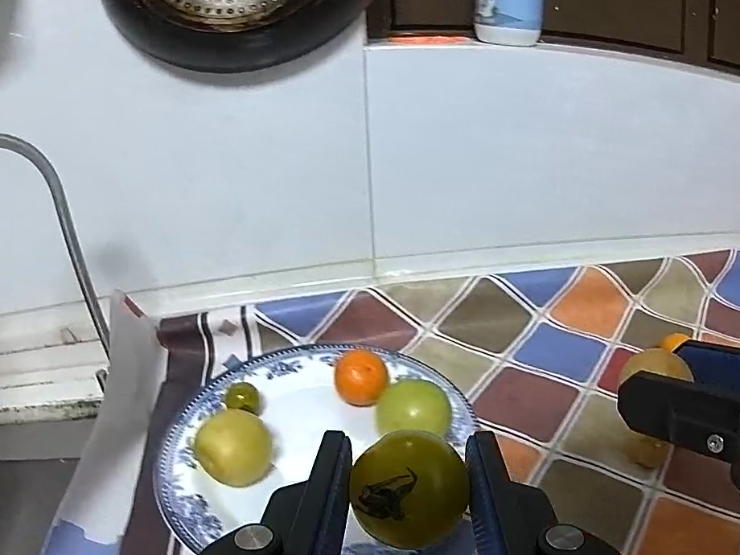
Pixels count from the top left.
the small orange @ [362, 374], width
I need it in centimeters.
Roughly 3.8 centimeters
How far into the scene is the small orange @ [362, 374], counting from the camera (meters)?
Roughly 0.343 meters
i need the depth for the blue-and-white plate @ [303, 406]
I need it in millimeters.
Roughly 356 millimeters
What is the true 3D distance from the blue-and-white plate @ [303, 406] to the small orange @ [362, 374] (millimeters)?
Roughly 54 millimeters
